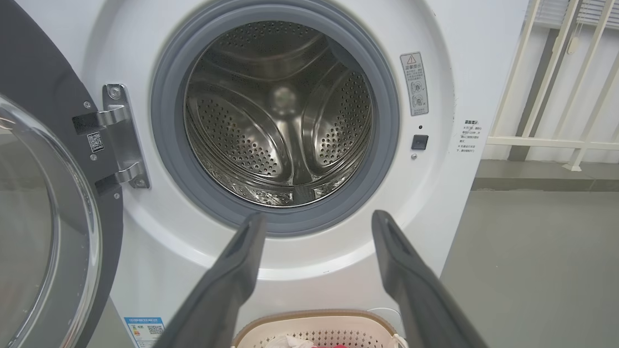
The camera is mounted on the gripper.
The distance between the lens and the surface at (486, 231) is 1.006 meters.
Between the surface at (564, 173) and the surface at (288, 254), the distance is 1.728 meters.
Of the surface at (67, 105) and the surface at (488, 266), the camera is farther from the surface at (488, 266).
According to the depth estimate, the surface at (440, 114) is 0.382 meters from the camera.
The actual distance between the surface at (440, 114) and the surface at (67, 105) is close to 0.445 meters.
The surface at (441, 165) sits 0.398 meters from the camera.
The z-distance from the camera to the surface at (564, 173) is 1.398 meters.
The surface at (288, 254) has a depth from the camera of 0.466 meters.
